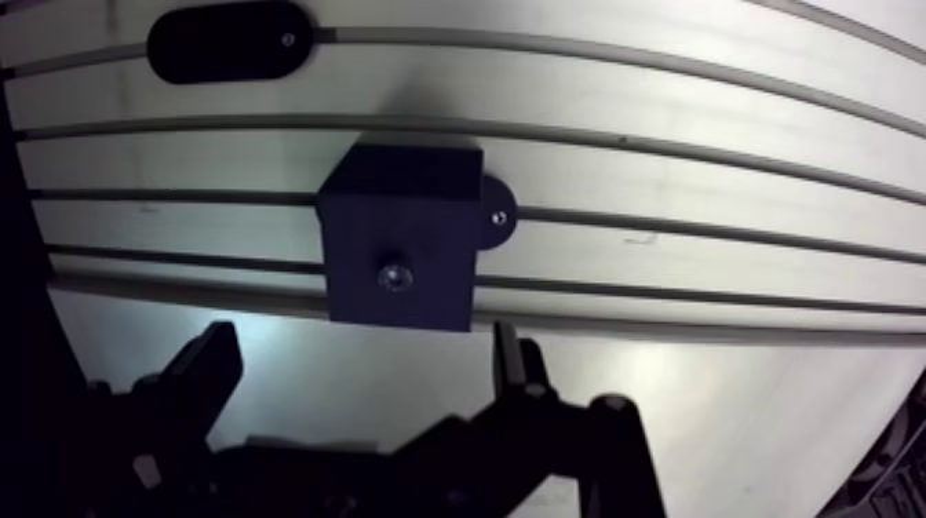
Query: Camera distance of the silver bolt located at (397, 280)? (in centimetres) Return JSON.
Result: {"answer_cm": 25.2}
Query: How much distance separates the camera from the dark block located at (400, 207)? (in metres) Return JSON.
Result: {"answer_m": 0.237}
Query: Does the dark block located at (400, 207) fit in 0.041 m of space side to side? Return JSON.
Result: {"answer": false}
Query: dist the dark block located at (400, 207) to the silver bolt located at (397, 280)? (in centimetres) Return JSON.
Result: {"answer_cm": 3.6}
